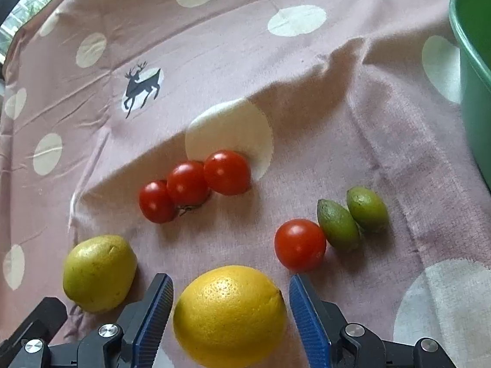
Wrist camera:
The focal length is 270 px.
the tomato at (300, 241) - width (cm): 2.5
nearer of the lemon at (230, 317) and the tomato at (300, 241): lemon
